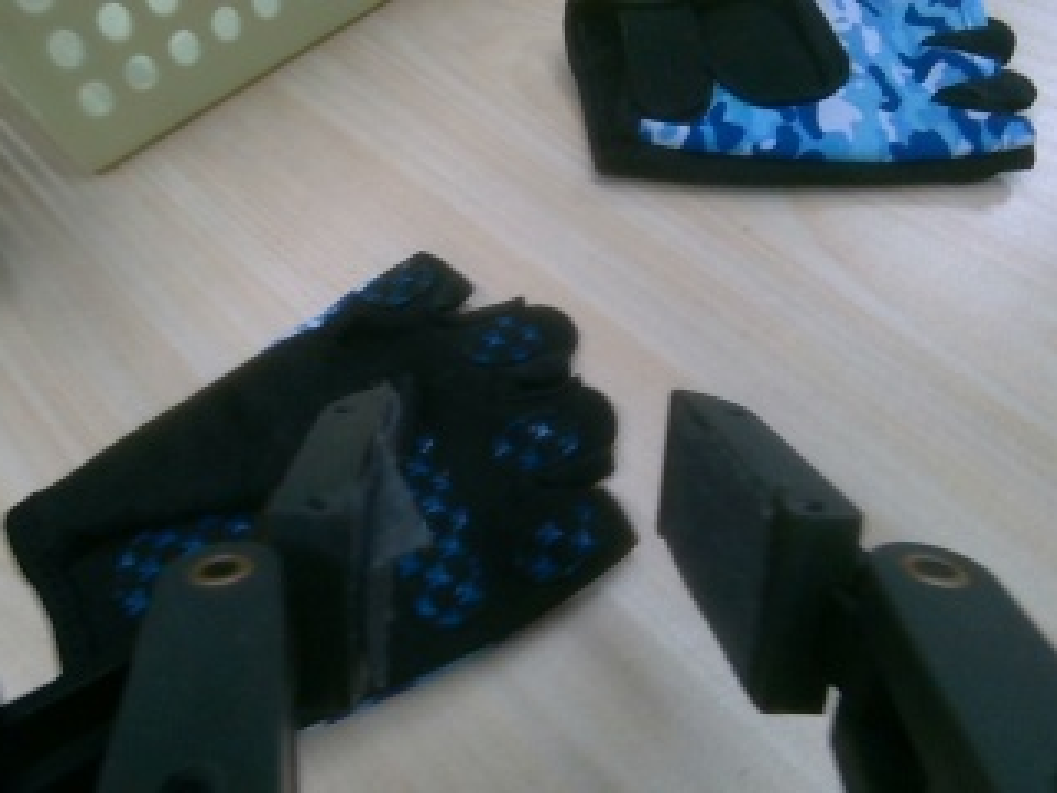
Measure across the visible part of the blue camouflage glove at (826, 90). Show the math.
Real size ≈ 11.8 cm
Endpoints: (583, 90), (1032, 90)
Size in the image = 1032 − 583 = 449 px
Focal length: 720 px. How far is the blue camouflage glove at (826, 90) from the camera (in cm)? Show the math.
Depth = focal length × real size / size in the image = 720 × 11.8 / 449 = 18.9 cm
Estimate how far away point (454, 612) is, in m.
0.14
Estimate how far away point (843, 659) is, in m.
0.07
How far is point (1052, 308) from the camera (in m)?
0.17
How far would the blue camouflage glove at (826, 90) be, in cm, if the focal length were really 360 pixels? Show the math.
Depth = focal length × real size / size in the image = 360 × 11.8 / 449 = 9.5 cm
